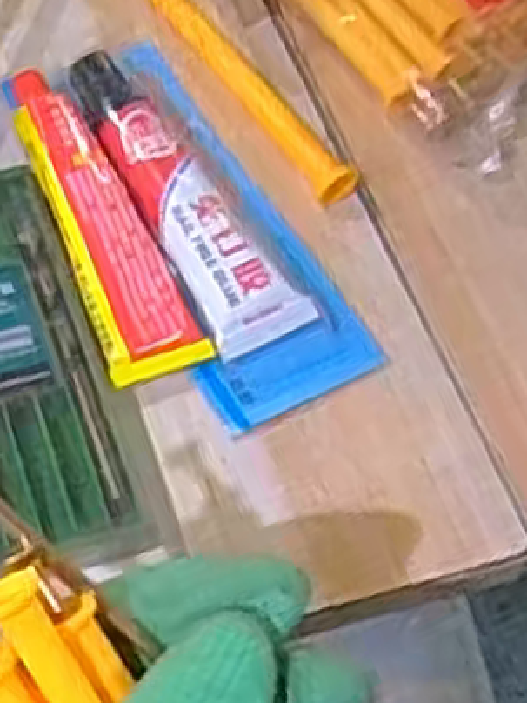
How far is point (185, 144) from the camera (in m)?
0.334
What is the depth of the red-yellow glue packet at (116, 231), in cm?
33.5
